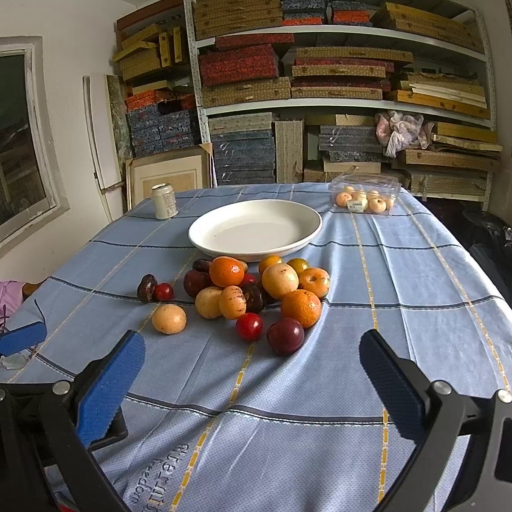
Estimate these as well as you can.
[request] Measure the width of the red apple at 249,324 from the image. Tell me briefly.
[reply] Width-wise, the red apple at 249,324 comes in at 30 mm.
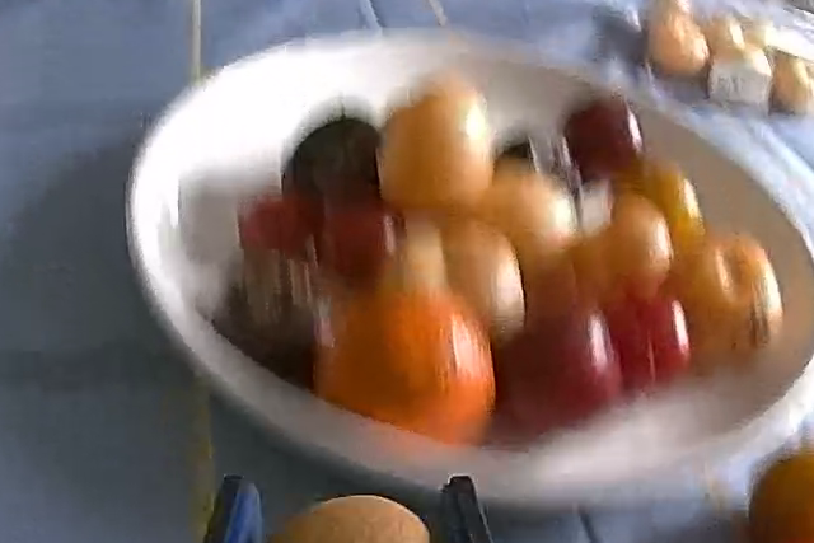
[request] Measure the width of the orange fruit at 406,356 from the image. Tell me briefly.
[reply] Width-wise, the orange fruit at 406,356 comes in at 43 mm.
